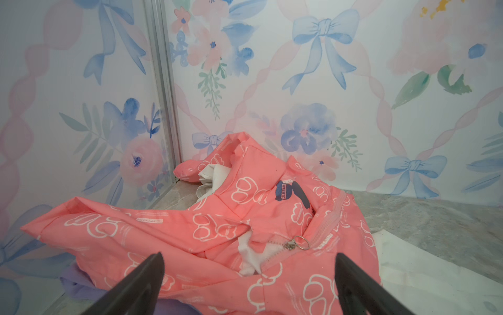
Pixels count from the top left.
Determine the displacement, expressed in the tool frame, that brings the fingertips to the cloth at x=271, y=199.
1.6 inches to the right / 3.3 inches down / 6.2 inches forward.
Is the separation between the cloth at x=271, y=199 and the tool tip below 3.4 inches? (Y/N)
N.
